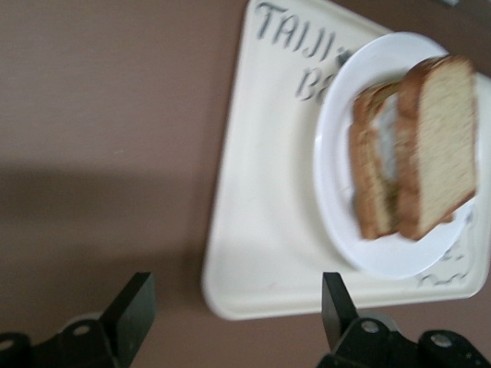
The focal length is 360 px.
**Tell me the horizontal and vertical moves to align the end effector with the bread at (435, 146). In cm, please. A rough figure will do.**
Right: 15 cm, up: 5 cm.

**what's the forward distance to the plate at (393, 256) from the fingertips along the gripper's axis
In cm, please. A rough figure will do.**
Around 19 cm.

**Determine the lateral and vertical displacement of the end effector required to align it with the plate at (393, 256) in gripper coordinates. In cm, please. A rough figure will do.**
Right: 14 cm, down: 6 cm.

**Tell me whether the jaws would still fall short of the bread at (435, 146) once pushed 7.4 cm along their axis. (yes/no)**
Yes.

